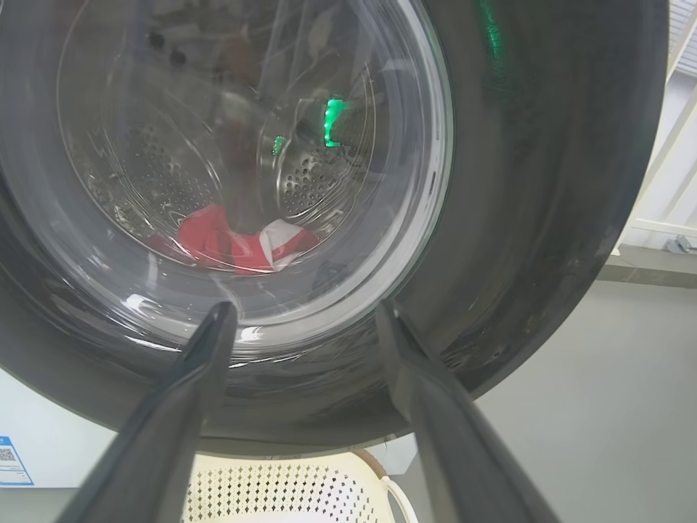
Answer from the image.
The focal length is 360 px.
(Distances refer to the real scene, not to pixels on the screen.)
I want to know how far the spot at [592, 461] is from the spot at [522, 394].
177 mm.

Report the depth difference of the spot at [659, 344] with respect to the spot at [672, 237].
-554 mm.

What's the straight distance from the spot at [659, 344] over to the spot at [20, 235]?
1602 mm.

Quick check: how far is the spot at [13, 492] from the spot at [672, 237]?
2411 mm.

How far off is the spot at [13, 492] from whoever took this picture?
394 mm.

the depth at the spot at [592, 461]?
703 mm.

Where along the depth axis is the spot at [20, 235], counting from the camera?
250 mm.

